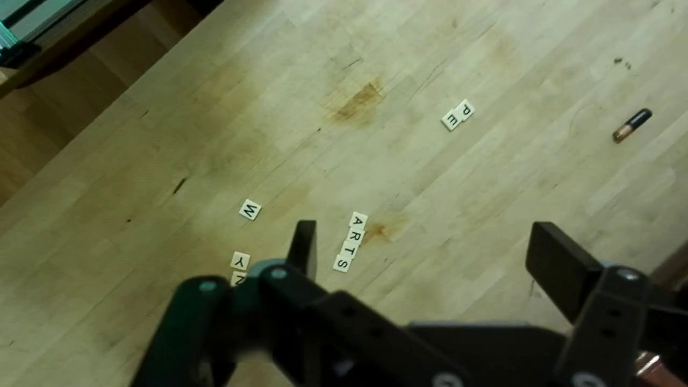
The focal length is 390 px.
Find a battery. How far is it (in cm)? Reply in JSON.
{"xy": [632, 126], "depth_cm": 49.5}
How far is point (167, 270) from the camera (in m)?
0.448
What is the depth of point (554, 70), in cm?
47.1
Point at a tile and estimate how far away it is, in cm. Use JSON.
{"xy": [358, 221], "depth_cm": 46.8}
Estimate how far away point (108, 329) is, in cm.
45.2
